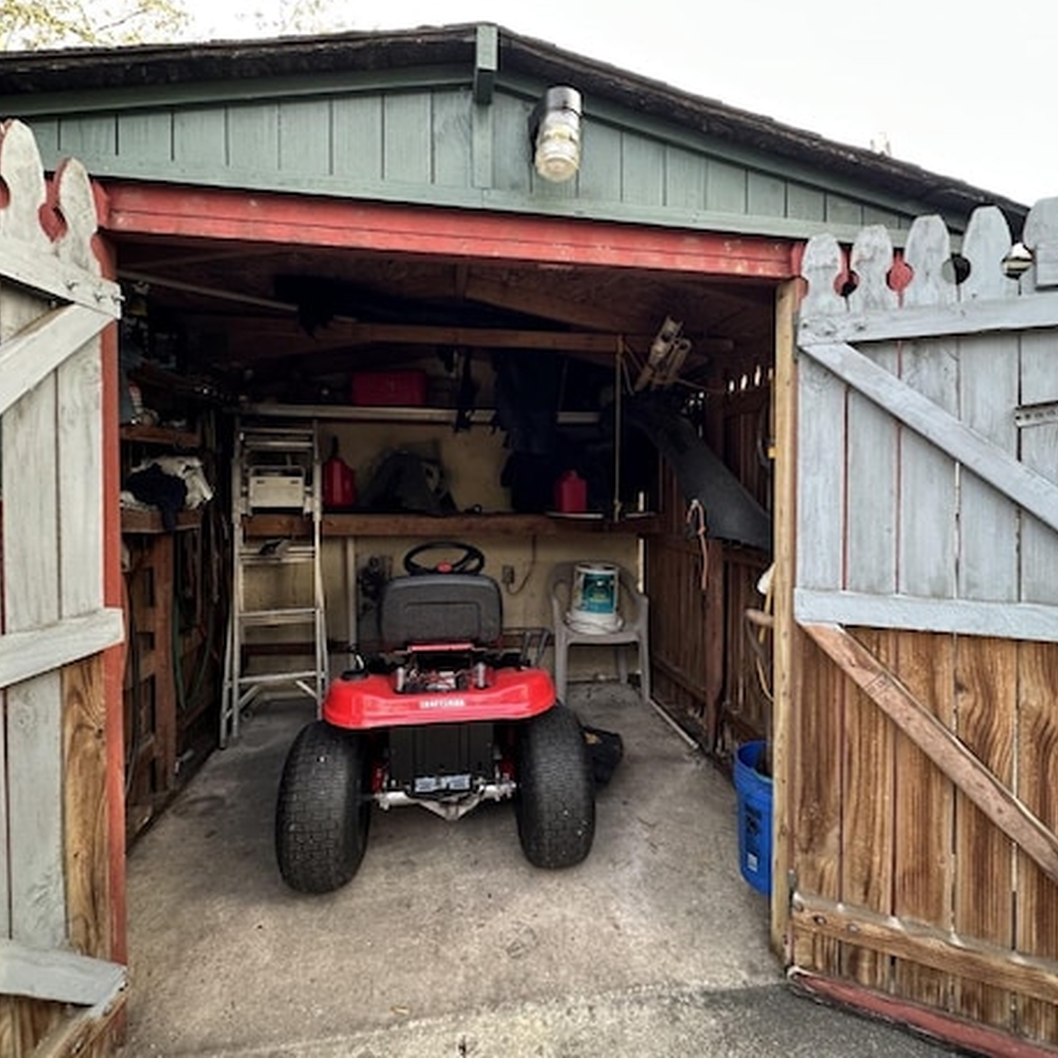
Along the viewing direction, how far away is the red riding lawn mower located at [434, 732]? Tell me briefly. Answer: Estimated at 2.09 meters.
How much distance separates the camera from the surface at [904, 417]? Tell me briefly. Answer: I'd estimate 1.57 meters.
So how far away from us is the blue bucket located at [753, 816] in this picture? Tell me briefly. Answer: Roughly 1.93 meters from the viewpoint.
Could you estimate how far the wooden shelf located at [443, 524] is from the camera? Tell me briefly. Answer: 3.26 meters.
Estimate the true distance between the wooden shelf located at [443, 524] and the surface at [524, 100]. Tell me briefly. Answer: My estimate is 1.95 meters.
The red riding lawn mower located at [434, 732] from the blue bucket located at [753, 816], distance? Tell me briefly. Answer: Just about 0.92 meters.
